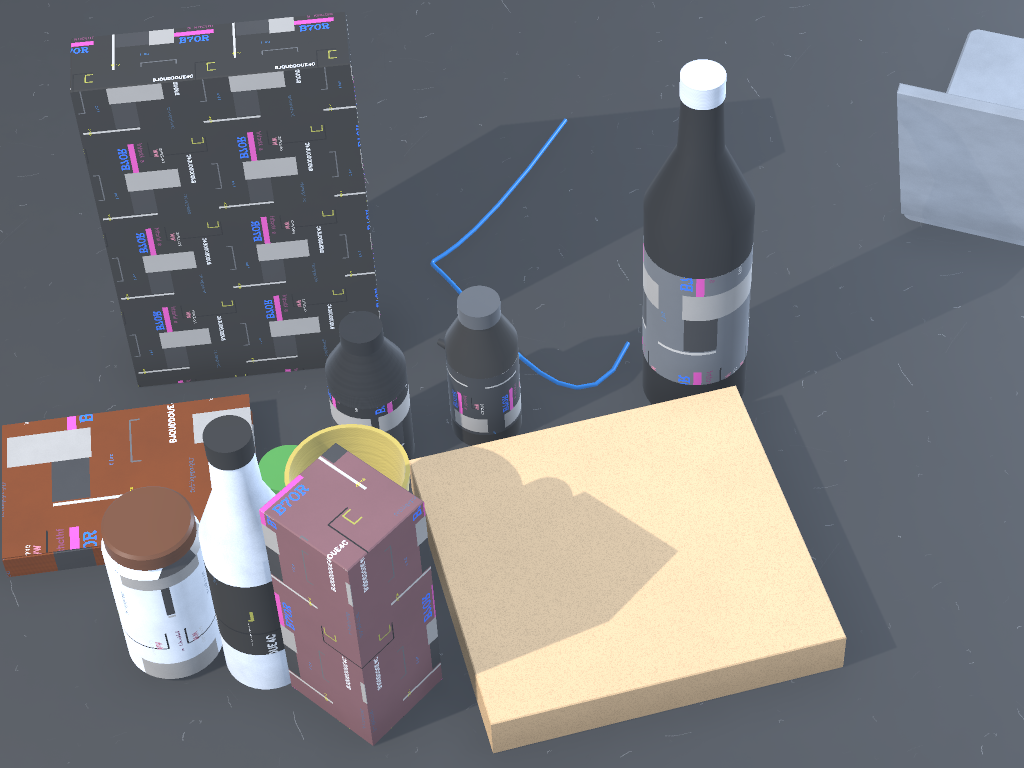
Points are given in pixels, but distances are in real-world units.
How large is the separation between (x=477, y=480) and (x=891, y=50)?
58.7 cm

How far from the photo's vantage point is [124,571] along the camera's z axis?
154.6 centimetres

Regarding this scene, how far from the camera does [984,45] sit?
6.580ft

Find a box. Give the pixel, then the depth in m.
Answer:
[228,192], 1.668 m

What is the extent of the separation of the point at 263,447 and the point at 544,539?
0.24 meters

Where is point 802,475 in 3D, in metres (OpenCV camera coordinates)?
(0.207, 0.065, 1.729)

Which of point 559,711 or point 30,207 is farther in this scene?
point 30,207

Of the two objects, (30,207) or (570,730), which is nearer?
(570,730)

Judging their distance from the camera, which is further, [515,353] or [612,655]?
[515,353]

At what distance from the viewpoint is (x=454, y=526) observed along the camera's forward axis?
1666 mm

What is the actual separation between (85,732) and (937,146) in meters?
0.73

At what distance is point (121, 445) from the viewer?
1744 mm

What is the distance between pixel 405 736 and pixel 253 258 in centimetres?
36.1

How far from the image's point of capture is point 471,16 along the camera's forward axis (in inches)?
81.56

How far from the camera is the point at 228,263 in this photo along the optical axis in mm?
1719

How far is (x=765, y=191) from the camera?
6.297 feet

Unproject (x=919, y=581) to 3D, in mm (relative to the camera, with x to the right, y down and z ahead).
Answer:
(279, 135, 1665)

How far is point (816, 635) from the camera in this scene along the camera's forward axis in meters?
1.60
